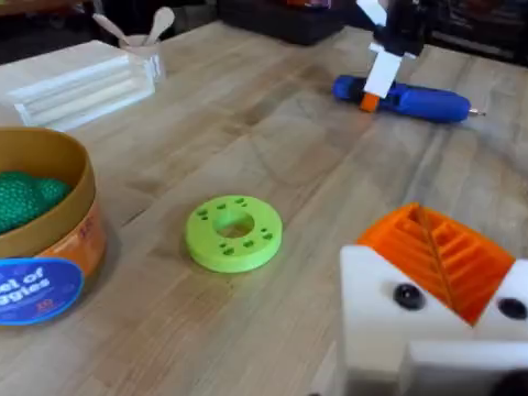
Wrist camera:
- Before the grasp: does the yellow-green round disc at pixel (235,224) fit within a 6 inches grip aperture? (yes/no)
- yes
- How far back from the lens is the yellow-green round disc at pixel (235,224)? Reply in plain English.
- The camera is separated from the yellow-green round disc at pixel (235,224) by 0.385 metres.
